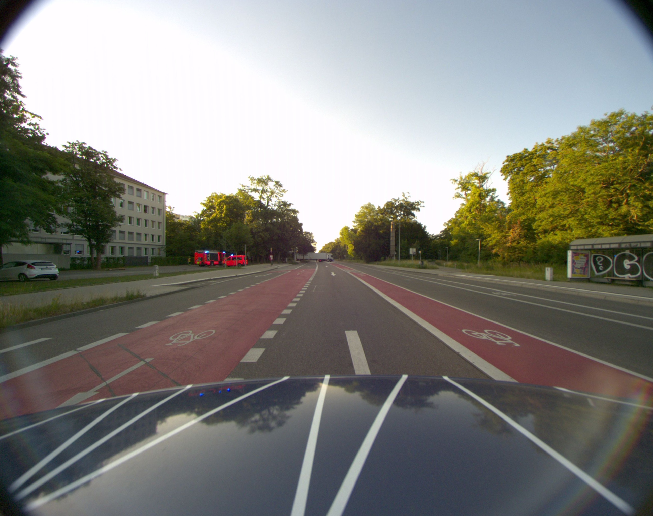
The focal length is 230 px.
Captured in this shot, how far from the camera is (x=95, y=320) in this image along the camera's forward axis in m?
6.70

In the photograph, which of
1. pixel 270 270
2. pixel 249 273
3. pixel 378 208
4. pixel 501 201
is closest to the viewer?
pixel 249 273

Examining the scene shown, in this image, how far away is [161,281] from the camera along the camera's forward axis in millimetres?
15798

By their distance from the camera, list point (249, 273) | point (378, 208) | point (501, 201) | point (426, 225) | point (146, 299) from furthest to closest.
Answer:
point (378, 208), point (426, 225), point (501, 201), point (249, 273), point (146, 299)

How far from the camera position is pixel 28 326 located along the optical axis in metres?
5.87

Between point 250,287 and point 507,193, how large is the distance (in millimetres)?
47427

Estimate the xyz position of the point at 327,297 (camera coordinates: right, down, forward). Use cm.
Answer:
(-2, 156, 974)

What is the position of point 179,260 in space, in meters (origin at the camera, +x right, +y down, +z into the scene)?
(-31.90, -0.06, 49.35)

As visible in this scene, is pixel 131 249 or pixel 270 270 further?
pixel 131 249

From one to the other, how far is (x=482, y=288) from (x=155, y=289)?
18546 mm

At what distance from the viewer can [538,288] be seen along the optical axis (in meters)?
12.7

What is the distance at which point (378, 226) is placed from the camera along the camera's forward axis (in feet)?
222

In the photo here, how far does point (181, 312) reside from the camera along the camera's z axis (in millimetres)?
7610

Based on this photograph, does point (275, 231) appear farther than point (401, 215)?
No

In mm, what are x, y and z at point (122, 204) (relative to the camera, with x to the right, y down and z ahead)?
(-44353, -12000, 49470)

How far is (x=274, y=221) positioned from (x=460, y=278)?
50161 mm

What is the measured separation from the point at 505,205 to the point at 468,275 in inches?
1633

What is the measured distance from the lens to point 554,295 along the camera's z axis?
1106 cm

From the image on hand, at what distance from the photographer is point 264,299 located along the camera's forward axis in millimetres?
9459

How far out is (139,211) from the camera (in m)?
50.0

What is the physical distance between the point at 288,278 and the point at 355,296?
10164mm

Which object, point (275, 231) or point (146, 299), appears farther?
point (275, 231)

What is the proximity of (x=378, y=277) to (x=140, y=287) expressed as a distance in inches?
637
